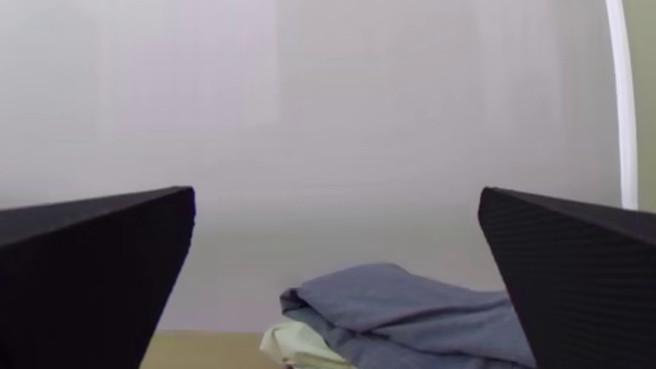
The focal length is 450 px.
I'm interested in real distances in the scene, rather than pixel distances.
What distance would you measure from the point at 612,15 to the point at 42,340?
2.811 feet

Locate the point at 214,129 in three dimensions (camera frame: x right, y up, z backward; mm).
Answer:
(-167, 77, -645)

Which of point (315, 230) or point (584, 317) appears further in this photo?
point (315, 230)

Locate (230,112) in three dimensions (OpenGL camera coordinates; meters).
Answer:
(-0.143, 0.102, -0.643)

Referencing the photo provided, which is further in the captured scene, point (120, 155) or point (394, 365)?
point (120, 155)

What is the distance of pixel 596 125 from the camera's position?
660mm

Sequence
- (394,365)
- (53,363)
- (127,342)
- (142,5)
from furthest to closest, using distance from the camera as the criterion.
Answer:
(142,5)
(394,365)
(127,342)
(53,363)

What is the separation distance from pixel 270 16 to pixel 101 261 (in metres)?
0.618

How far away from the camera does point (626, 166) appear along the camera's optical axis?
0.668 meters

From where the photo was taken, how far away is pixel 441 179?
0.658 m

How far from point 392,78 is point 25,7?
2.113ft

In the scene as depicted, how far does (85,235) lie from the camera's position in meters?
0.066

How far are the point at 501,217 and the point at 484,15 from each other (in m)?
0.636

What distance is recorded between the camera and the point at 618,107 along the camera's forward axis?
66.1 centimetres

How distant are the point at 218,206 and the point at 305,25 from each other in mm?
297

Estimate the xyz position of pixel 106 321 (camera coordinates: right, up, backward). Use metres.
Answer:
(-0.039, -0.027, -0.073)

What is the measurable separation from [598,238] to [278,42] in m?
0.621

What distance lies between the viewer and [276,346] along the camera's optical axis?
17.34 inches

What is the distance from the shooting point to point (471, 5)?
0.634 metres

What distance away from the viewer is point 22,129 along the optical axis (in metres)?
0.639

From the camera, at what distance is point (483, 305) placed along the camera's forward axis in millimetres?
370

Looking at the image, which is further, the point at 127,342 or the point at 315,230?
the point at 315,230

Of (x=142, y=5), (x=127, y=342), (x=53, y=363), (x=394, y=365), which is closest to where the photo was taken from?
(x=53, y=363)
